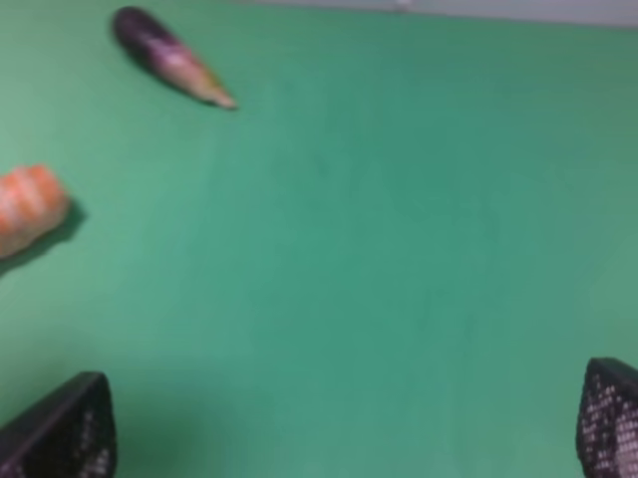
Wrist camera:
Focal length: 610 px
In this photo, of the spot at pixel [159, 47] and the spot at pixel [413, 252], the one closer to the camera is the spot at pixel [413, 252].
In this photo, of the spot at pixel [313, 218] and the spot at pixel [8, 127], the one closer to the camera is the spot at pixel [313, 218].
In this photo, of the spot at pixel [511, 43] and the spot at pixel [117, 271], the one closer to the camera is the spot at pixel [117, 271].
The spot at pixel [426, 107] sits 545 mm from the camera.
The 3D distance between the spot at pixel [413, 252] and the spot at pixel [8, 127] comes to 383 mm.
